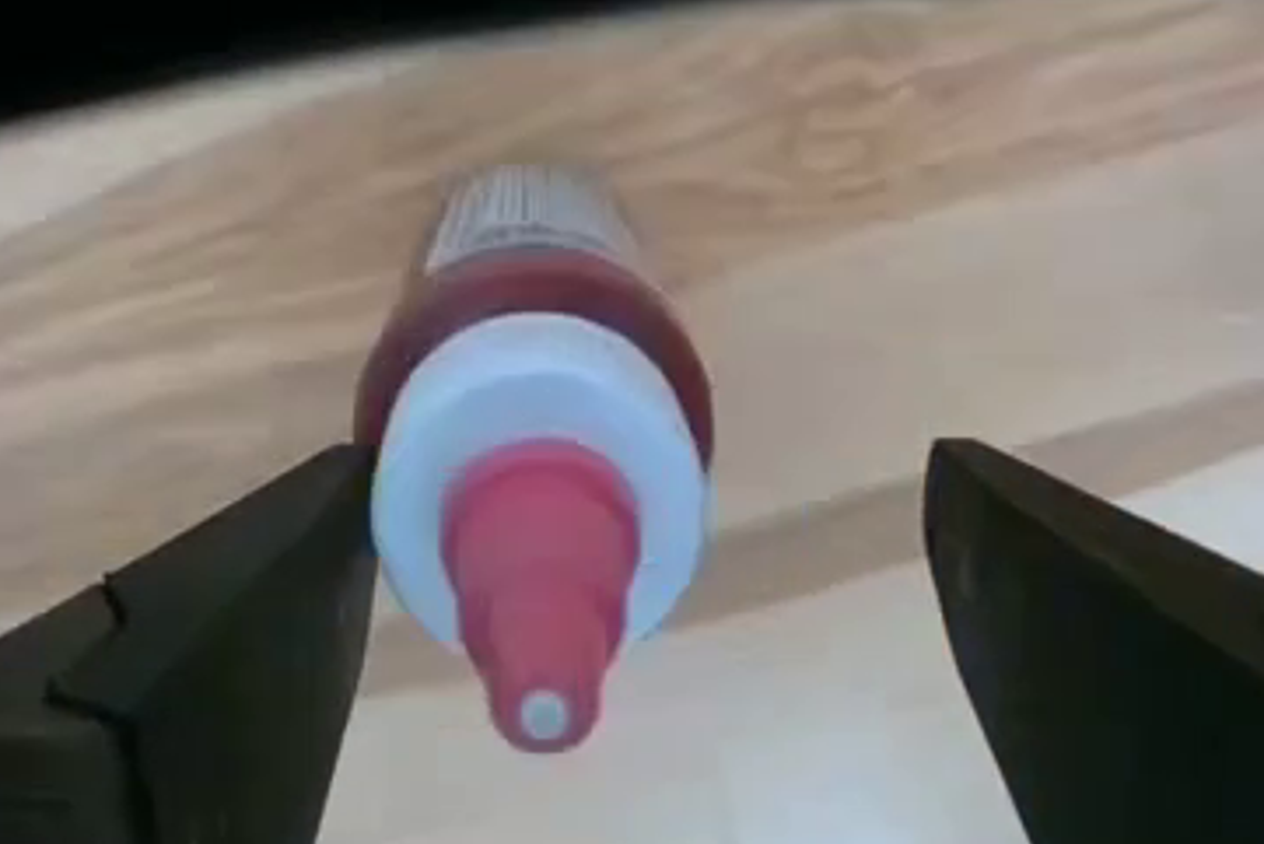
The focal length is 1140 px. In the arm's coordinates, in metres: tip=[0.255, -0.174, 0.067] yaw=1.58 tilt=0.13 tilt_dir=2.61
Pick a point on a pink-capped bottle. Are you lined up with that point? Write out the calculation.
Pink-capped bottle: at (530, 397)
Spot straight below the gripper: (662, 501)
Offset right in the picture ≈ -0.013 m
Offset up in the picture ≈ 0.016 m
Picture right, in the arm's axes = (cos(yaw), sin(yaw)) = (cos(1.58), sin(1.58)) = (-0.009, 1.000)
Picture up, in the arm's axes = (-sin(yaw), cos(yaw)) = (-1.000, -0.009)
Move = offset right × picture right + offset up × picture up = -0.013 × (-0.009, 1.000) + 0.016 × (-1.000, -0.009) = (-0.016, -0.013) m
Target = tip + move = (0.255, -0.174) + (-0.016, -0.013) = (0.239, -0.187) m
Length of the move = √((-0.016)² + (-0.013)²) = 0.021 m
Lined up (within 0.02 m)? 0.021 ≥ 0.02, so no
